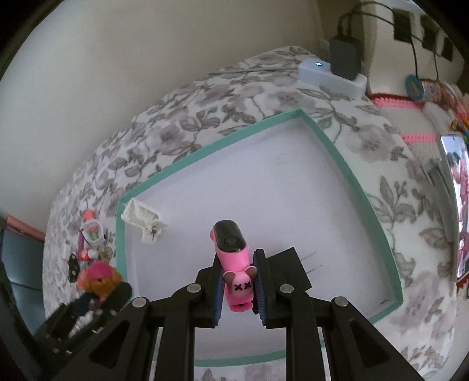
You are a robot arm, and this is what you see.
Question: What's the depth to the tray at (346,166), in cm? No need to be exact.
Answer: It's roughly 14 centimeters from the lens.

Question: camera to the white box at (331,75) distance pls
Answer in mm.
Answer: It's about 193 millimeters away.

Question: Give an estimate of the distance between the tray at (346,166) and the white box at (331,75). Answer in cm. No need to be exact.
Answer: About 18 centimeters, straight-line.

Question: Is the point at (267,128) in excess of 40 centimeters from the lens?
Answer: No

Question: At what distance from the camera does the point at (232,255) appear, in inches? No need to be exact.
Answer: It's about 4 inches away.

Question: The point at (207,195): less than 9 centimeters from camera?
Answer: No

